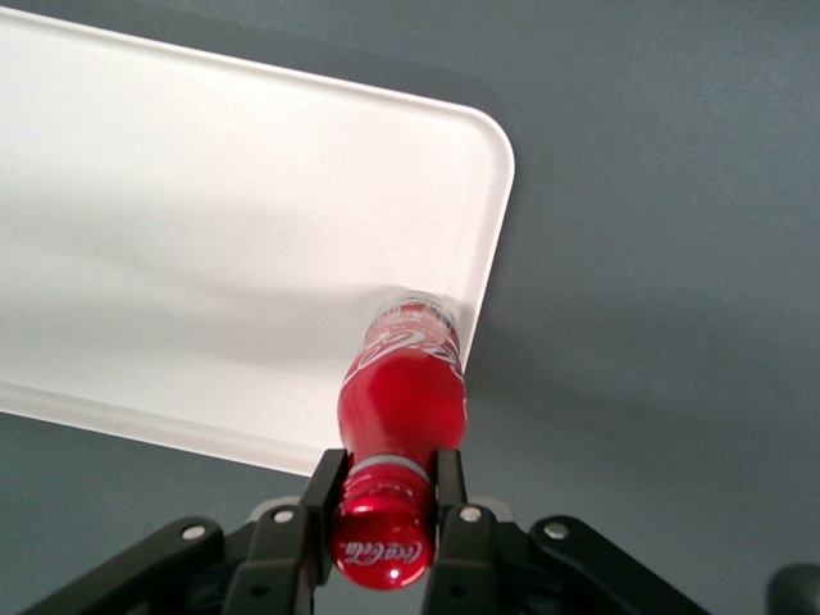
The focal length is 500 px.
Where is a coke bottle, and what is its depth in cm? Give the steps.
Pixel: (402, 400)
Edges: (341, 437), (458, 444)
Size in the image = √((458 - 341)² + (444 - 437)²) = 117 px
True size ≈ 3.9 cm
Depth = focal length × true size / size in the image = 500 × 3.9 / 117 = 16.7 cm
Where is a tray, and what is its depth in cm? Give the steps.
Pixel: (214, 217)
Edges: (180, 448), (262, 65)
Size in the image = √((262 - 180)² + (448 - 65)²) = 392 px
True size ≈ 27.0 cm
Depth = focal length × true size / size in the image = 500 × 27.0 / 392 = 34.4 cm
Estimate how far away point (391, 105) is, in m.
0.288
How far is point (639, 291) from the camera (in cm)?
31.8
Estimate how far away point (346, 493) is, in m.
0.129
